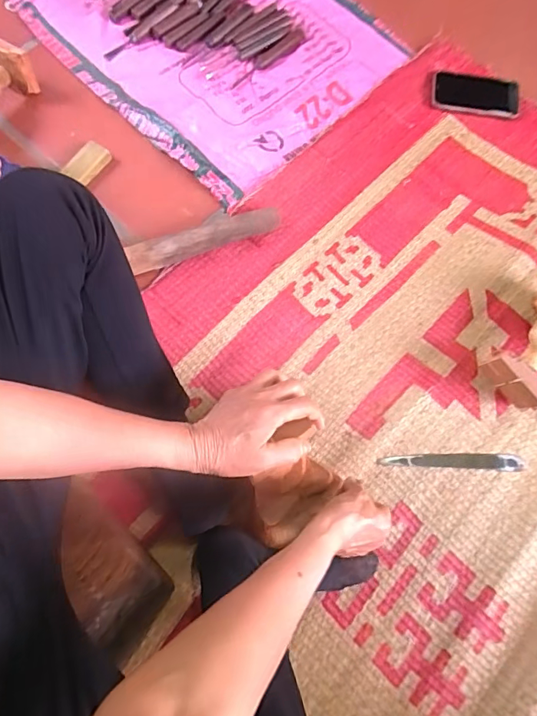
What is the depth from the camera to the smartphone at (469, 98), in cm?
77.5
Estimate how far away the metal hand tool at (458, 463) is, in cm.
62.4
